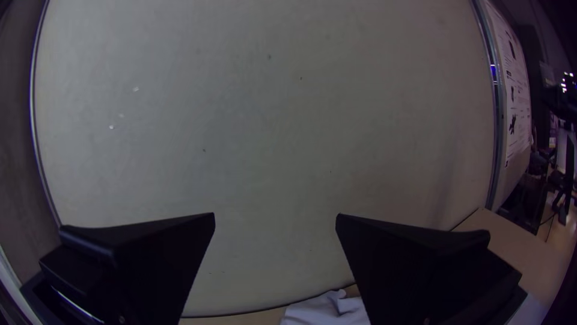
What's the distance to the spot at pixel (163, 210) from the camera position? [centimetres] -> 35.1
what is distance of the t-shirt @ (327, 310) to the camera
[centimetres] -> 39.0
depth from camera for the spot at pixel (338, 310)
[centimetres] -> 38.0
